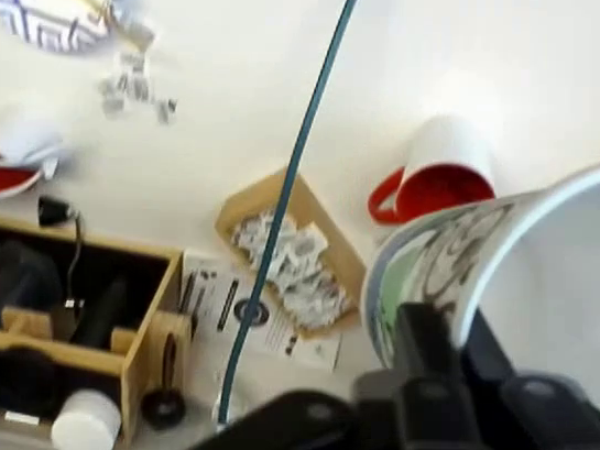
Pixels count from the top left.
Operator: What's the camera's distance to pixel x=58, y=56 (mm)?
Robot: 849
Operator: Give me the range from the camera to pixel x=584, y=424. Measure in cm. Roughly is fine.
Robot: 12
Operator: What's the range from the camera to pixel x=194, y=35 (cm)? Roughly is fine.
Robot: 81
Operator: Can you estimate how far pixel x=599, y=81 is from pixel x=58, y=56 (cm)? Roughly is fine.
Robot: 54
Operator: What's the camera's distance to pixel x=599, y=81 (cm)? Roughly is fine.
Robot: 77
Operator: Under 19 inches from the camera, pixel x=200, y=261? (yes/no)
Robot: no
